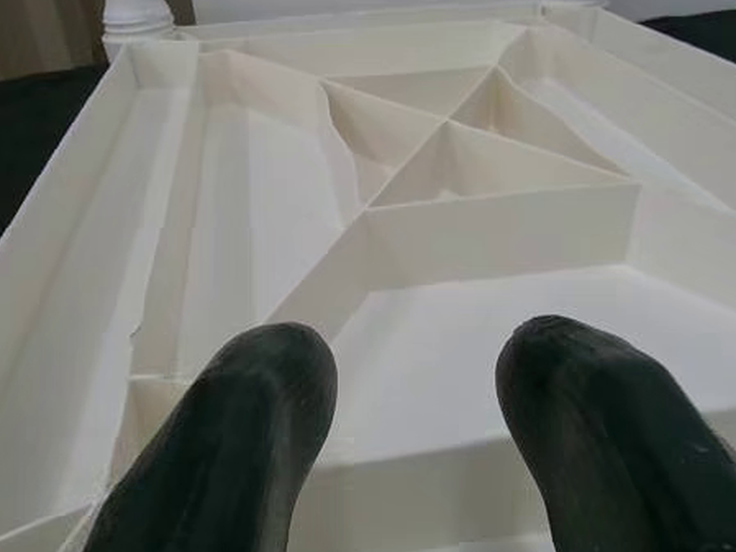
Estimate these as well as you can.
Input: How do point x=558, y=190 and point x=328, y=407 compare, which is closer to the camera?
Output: point x=328, y=407
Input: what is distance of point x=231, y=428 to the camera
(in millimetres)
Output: 66 millimetres
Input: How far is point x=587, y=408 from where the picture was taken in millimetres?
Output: 73 millimetres
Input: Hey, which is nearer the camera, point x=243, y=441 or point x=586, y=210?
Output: point x=243, y=441
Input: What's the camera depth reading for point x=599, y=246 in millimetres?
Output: 216 millimetres
